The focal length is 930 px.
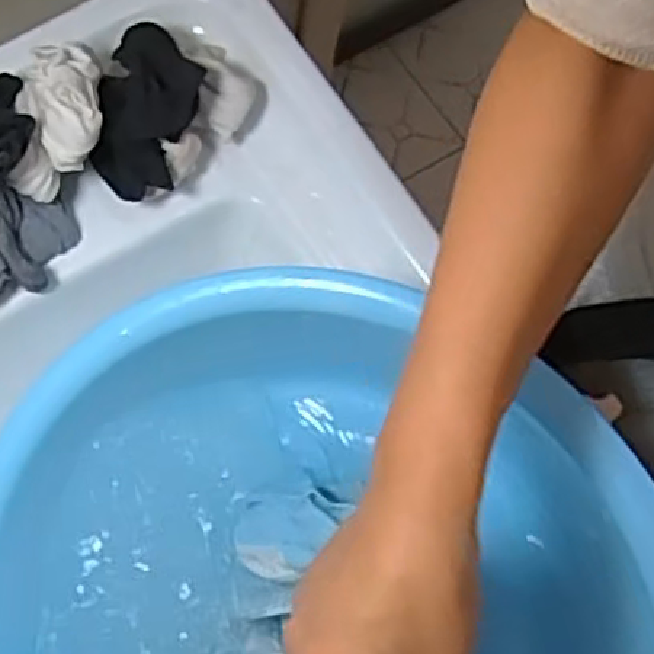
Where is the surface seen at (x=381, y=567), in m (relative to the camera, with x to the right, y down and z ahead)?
(0.018, 0.090, 0.380)

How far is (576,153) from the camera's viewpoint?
370 millimetres

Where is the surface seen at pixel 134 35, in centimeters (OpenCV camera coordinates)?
(-12.6, -19.3, 58.7)

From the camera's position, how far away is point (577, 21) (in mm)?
360

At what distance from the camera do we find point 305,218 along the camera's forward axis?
2.035ft

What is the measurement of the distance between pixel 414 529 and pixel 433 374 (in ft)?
0.194

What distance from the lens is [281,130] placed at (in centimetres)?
62.3

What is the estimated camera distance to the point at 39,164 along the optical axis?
1.771ft

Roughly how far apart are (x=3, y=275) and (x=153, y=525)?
17.5cm

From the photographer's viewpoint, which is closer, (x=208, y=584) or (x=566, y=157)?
(x=566, y=157)

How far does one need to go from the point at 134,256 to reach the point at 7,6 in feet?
0.886

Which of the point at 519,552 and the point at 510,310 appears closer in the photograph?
the point at 510,310

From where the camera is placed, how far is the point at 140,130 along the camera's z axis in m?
0.555

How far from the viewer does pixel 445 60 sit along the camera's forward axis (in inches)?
58.46

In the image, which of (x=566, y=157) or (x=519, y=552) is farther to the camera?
(x=519, y=552)

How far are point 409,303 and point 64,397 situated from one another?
19.5 cm

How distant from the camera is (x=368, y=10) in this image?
1.436 meters

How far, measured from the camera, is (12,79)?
0.561m

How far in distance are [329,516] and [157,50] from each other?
298 mm

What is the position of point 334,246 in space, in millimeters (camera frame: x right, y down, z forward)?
(4, -54, 616)

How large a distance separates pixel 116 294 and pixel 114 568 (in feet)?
0.588
